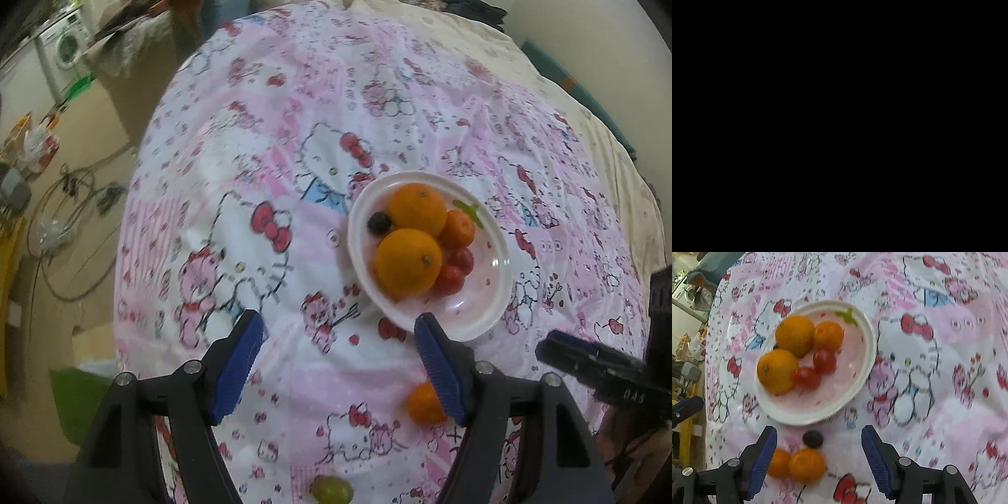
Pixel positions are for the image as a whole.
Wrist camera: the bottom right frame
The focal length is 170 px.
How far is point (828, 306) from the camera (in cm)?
24.8
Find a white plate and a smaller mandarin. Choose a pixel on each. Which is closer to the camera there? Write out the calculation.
White plate: at (861, 379), depth ≈ 18.0 cm
Smaller mandarin: at (828, 334), depth ≈ 21.6 cm
Comparison: 18.0 < 21.6
Closer to the camera: white plate
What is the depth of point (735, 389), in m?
0.295
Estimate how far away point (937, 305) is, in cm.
16.8
